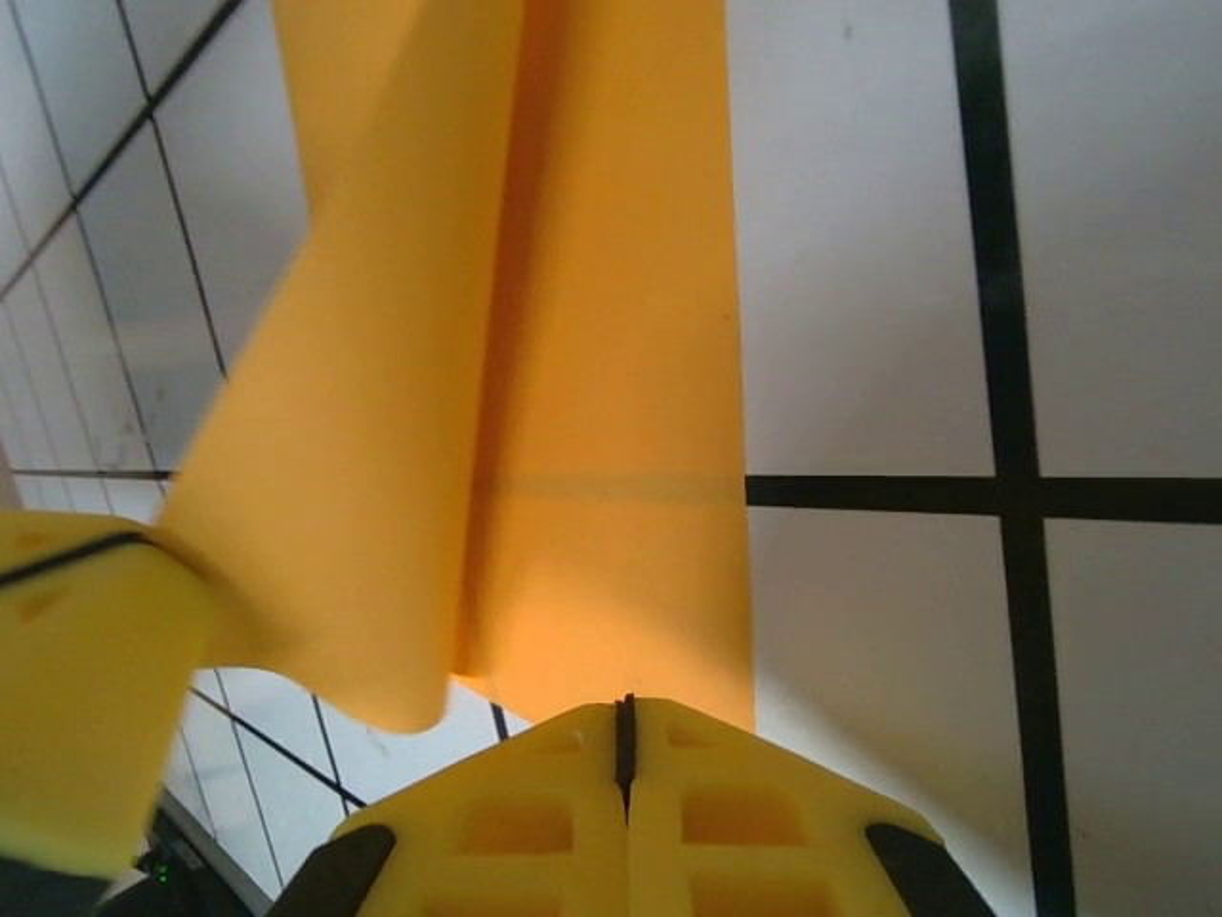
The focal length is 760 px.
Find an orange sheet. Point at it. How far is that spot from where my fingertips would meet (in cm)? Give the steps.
Where the fingertips would meet: pixel (627, 745), depth ~ 9.3 cm
Orange sheet: pixel (464, 463), depth ~ 11.9 cm
Forward = object depth - fingertip depth = 11.9 - 9.3 = 2.6 cm
Right of the fingertips ~ -2.5 cm
Down from the fingertips ~ -3.5 cm
Total distance = sqrt(forward**2 + right**2 + down**2) = sqrt(2.6**2 + (-2.5)**2 + (-3.5)**2) = 5.0 cm
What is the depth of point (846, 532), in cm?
8.5
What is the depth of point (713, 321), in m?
0.090
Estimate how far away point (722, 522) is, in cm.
9.8
